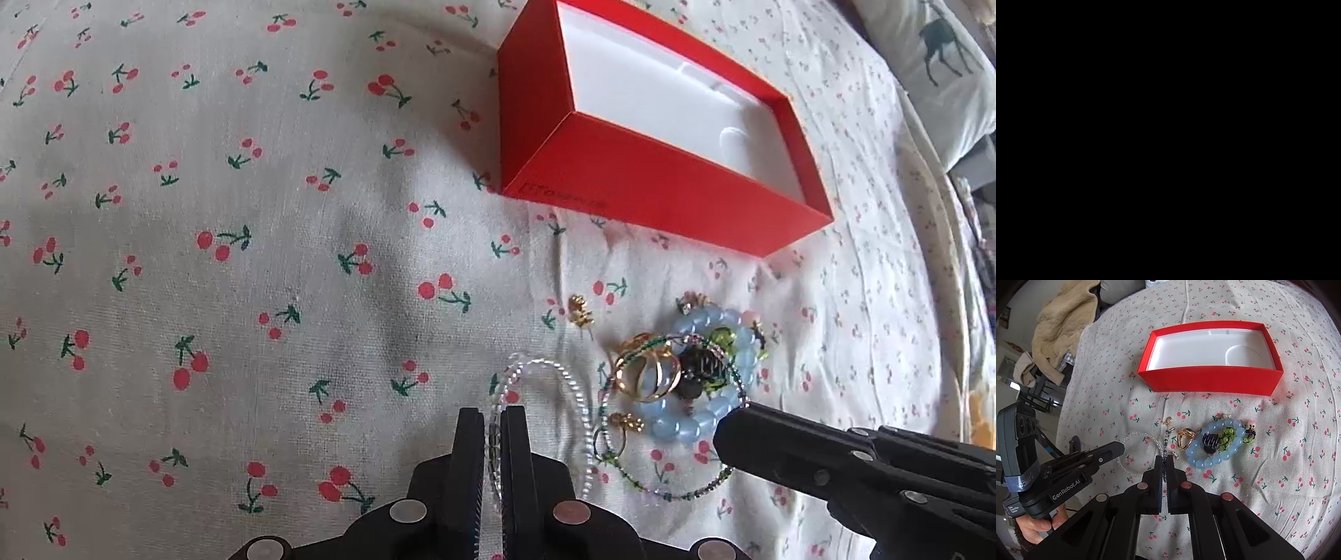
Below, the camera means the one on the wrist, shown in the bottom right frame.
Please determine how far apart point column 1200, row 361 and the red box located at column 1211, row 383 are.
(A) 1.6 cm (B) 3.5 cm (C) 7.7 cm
(B)

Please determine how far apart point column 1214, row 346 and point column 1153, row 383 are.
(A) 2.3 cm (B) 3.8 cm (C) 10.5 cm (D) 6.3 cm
(C)

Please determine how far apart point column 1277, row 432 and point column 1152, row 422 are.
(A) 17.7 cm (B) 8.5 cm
(A)

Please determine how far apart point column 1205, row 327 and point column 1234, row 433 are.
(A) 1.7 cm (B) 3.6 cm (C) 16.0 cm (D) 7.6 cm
(C)

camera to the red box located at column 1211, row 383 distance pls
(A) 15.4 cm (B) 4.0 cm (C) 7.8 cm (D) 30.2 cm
(A)

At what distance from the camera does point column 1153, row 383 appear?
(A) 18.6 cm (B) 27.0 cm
(A)

